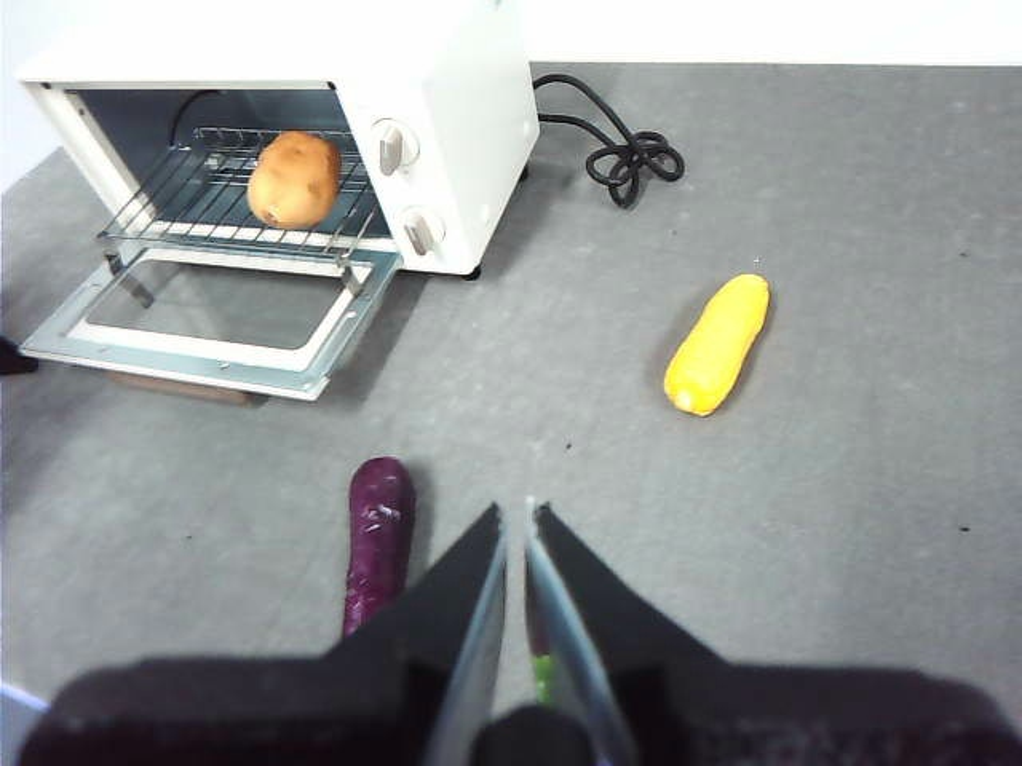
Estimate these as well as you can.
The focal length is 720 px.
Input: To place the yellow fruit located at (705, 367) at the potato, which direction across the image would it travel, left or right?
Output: Left.
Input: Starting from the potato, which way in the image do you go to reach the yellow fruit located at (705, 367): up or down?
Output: Down.
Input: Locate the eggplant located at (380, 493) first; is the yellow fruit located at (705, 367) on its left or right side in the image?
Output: Right.
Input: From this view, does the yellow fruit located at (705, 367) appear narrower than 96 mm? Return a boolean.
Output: True
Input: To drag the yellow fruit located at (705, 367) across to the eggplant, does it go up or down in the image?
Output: Down.
